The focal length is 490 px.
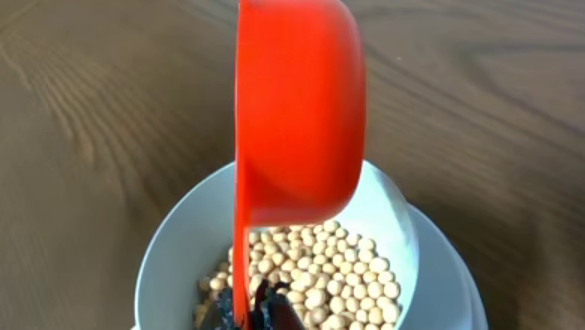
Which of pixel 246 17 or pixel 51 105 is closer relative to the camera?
pixel 246 17

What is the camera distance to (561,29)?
34.7cm

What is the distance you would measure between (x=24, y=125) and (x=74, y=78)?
3.14 inches

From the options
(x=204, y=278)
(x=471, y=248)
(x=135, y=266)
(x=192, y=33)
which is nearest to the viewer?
(x=204, y=278)

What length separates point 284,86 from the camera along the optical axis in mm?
99

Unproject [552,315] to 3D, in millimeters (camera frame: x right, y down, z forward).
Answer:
(116, 68, 234)

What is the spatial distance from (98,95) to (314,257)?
0.372 meters

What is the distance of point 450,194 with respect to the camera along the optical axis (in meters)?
0.291

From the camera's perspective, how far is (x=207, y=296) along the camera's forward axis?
236 mm

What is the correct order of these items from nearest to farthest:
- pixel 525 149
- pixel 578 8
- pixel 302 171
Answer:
1. pixel 302 171
2. pixel 525 149
3. pixel 578 8

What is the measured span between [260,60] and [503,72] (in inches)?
11.12

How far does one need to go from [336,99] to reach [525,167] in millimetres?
221

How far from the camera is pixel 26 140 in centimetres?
49.8

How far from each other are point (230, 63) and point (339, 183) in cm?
37.3

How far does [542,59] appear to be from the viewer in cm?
33.5

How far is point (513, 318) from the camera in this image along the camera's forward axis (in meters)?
0.237

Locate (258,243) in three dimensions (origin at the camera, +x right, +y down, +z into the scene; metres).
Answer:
(-0.018, 0.040, 0.247)

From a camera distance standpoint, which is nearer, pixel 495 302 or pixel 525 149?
pixel 495 302

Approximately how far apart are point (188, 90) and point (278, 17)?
0.363 meters

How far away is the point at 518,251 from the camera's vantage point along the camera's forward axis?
0.845 ft

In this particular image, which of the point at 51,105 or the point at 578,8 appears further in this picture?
the point at 51,105

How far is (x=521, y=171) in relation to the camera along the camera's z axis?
11.28 inches

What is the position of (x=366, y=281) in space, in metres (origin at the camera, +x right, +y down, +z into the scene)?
(0.032, 0.051, 0.219)
